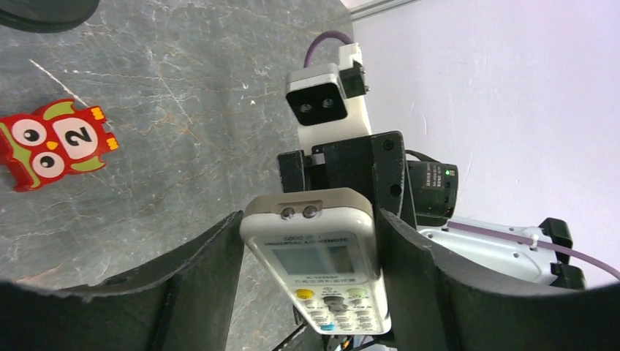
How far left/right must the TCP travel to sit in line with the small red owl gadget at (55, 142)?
178 millimetres left
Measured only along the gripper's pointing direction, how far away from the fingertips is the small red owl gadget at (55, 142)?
approx. 77 millimetres
